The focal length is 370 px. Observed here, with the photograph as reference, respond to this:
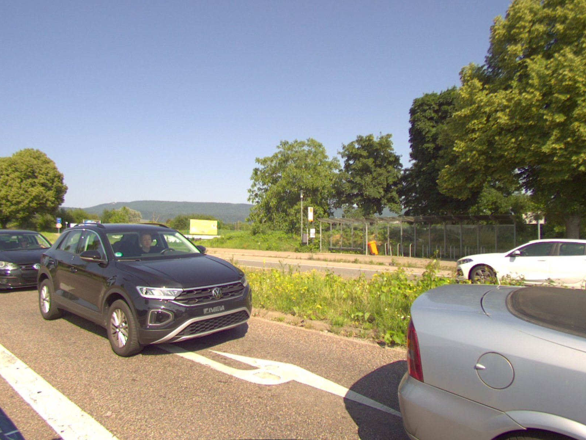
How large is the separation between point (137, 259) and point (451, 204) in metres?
28.4

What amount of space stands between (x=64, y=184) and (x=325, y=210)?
62652mm

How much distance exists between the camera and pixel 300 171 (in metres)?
32.7

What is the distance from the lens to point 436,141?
28.8m

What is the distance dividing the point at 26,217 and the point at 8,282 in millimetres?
69736

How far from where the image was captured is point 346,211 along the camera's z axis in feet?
109

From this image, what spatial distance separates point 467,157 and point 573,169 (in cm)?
441

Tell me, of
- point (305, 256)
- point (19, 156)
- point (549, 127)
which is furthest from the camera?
point (19, 156)

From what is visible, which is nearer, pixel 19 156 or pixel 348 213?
pixel 348 213

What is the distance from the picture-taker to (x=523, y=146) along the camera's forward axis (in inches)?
698

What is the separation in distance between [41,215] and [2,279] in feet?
237

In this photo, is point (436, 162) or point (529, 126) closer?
point (529, 126)

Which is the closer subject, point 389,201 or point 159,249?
point 159,249

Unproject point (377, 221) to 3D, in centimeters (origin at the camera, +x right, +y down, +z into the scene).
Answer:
(596, 8, 2645)

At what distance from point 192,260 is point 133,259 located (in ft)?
4.45

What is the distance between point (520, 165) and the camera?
1804 centimetres

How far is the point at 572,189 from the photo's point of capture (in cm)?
1932

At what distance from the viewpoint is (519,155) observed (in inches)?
663

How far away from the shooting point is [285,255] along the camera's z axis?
26586 mm

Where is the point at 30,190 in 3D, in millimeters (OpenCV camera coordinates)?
(-47861, -5203, 63975)

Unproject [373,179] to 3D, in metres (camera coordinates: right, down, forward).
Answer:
(6.86, -3.38, 31.60)

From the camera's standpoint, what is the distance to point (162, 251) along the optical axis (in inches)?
238

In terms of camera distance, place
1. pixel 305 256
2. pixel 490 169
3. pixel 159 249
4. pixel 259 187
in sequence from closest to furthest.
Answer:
1. pixel 159 249
2. pixel 490 169
3. pixel 305 256
4. pixel 259 187
